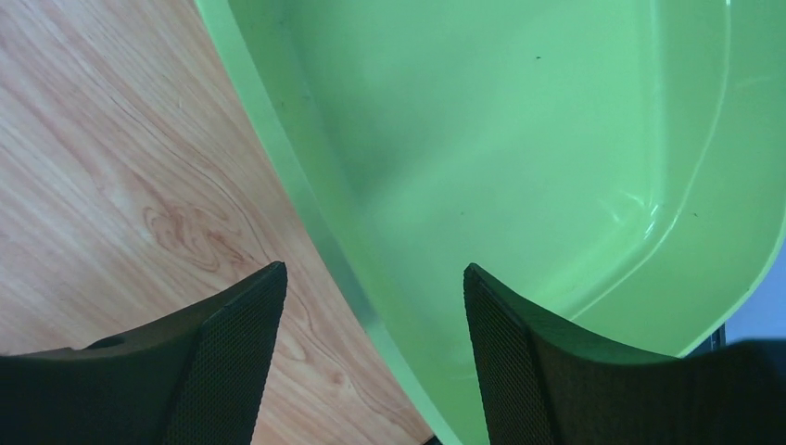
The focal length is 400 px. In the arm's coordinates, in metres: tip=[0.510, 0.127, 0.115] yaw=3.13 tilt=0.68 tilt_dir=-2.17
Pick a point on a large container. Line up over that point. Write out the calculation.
Large container: at (538, 138)
Where the gripper would land: (369, 268)
Gap right in the picture ~ 0.150 m
Gap up in the picture ~ 0.036 m
Picture right, in the arm's axes = (cos(yaw), sin(yaw)) = (cos(3.13), sin(3.13)) = (-1.000, 0.012)
Picture up, in the arm's axes = (-sin(yaw), cos(yaw)) = (-0.012, -1.000)
Move = gap right * picture right + gap up * picture up = 0.150 * (-1.000, 0.012) + 0.036 * (-0.012, -1.000) = (-0.150, -0.034) m
New position = tip + move = (0.510, 0.127) + (-0.150, -0.034) = (0.360, 0.093) m
Distance to move = sqrt((-0.150)**2 + (-0.034)**2) = 0.154 m
Lined up to begin with (within 0.02 m)? 0.154 >= 0.02, so no
